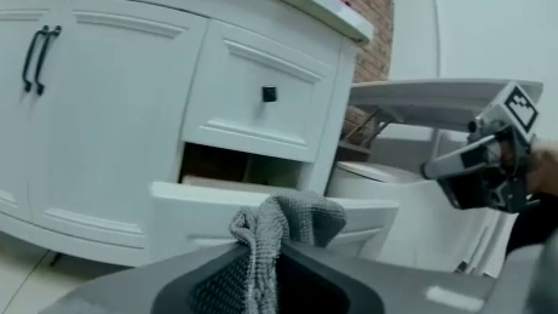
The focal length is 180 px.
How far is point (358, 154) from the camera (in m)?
1.011
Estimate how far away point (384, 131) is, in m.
1.074
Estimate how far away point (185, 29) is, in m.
0.273
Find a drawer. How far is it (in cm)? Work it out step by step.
Position in the image: (228, 114)
Endpoints: (250, 151), (270, 38)
Span in the image = √((270 − 250)² + (151 − 38)²) = 115 px
Real span ≈ 22.3 cm
Depth = focal length × real span ÷ span in the image = 180 × 22.3 ÷ 115 = 34.9 cm
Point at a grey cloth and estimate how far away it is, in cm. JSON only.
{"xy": [311, 220], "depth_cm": 11.7}
